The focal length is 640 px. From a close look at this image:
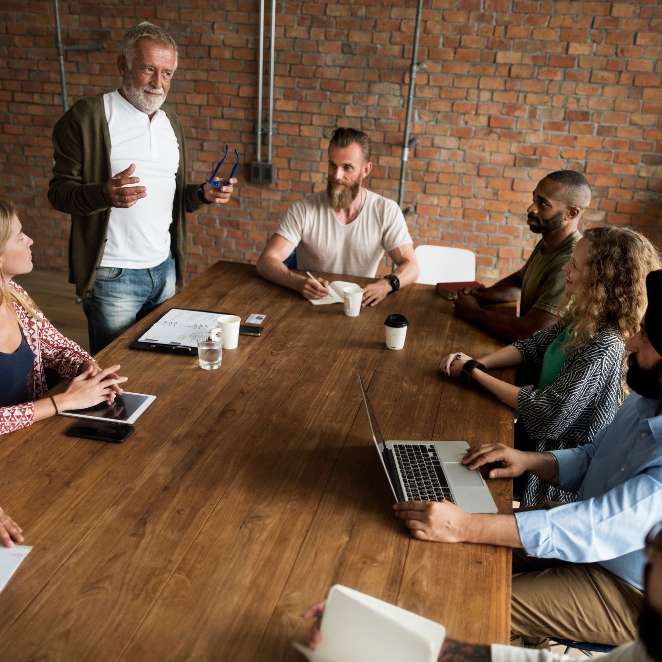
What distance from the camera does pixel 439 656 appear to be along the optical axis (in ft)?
3.47

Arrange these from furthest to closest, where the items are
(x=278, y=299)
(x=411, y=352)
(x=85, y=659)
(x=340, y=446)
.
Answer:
(x=278, y=299)
(x=411, y=352)
(x=340, y=446)
(x=85, y=659)

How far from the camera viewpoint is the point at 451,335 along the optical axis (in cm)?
247

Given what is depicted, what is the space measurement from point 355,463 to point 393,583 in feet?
1.34

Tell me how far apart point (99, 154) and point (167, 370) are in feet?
3.88

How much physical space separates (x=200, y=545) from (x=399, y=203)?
359cm

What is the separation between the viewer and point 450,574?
49.1 inches

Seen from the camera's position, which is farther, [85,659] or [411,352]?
[411,352]

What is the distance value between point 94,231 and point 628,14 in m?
3.43

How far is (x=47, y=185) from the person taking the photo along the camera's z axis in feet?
16.4

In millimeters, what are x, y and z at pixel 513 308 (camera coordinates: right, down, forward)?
(840, -105, 2943)

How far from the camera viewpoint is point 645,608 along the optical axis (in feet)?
2.60

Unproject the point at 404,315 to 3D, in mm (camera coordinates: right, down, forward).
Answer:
(306, -63, 2646)

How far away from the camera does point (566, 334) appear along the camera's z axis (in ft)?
6.64

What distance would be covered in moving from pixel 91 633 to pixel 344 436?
0.81 metres

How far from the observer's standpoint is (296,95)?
14.7 ft

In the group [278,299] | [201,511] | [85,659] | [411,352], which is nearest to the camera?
[85,659]

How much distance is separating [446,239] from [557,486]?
3052 mm

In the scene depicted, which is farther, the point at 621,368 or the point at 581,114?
the point at 581,114

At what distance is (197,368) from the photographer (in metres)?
2.05

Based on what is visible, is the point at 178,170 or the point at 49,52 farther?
the point at 49,52

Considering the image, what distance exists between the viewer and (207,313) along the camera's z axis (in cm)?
248

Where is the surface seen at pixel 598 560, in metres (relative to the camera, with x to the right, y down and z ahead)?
(0.60, 0.51, 1.43)
